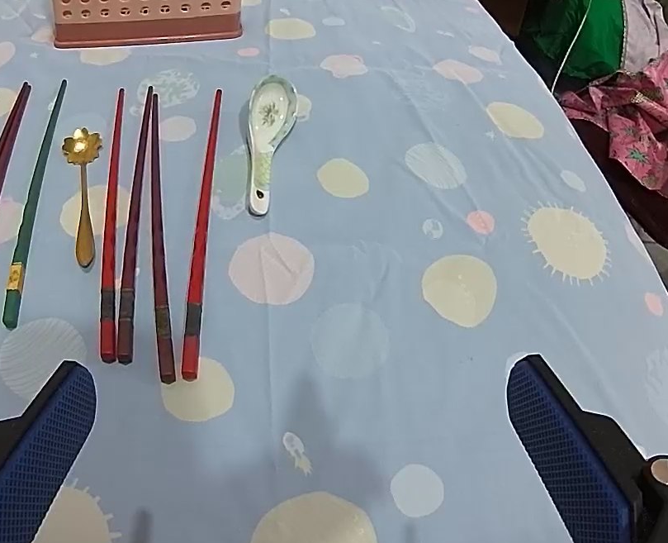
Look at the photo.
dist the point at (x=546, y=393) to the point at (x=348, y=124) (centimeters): 30.6
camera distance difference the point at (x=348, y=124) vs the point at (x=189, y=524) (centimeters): 18.2
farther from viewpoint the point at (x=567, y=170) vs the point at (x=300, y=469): point at (x=567, y=170)
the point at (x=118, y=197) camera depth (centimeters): 29.7
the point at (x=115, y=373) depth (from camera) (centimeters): 22.5
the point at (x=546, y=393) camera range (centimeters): 9.6
